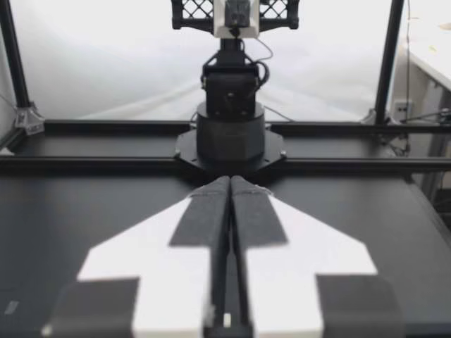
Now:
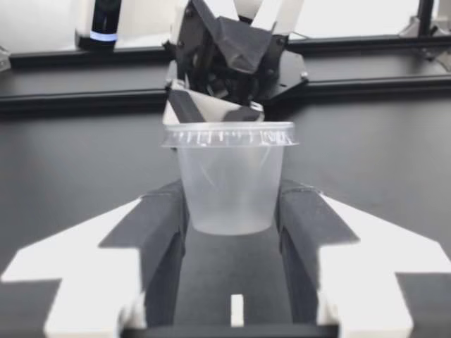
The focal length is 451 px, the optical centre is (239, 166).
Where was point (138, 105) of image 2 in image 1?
[151, 170]
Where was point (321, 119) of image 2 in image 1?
[295, 189]
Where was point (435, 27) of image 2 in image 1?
[389, 118]
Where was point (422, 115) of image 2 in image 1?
[372, 189]
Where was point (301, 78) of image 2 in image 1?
[281, 155]
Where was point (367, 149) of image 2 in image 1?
[328, 214]
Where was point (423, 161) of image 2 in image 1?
[368, 225]
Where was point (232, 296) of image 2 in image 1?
[225, 314]
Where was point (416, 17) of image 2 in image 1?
[374, 109]
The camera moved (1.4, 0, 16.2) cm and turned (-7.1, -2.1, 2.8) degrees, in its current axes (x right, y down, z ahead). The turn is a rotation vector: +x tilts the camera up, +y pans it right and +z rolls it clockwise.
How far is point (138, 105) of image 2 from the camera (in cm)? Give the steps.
In image 1: (151, 170)
Lens distortion: small
Without the rotation = (151, 170) rotated by (7.1, 2.1, -2.8) degrees = (167, 118)
Parallax in x = 167 - 138 = 29 px
Pixels from centre = 167 - 239 = -72 px
Depth = (focal length * move right - pixels from centre * move ahead) / parallax = (451 * 1.4 - (-72) * 16.2) / 29 = (631.4 - (-1166.4)) / 29 = 1797.8 / 29 = 62.0 cm
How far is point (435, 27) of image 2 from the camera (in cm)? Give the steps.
In image 1: (389, 118)
Lens distortion: small
Without the rotation = (389, 118) rotated by (7.1, 2.1, -2.8) degrees = (407, 51)
Parallax in x = 407 - 435 = -28 px
Pixels from centre = 407 - 239 = 168 px
Depth = (focal length * move right - pixels from centre * move ahead) / parallax = (451 * 1.4 - 168 * 16.2) / (-28) = (631.4 - 2721.6) / (-28) = -2090.2 / (-28) = 74.6 cm
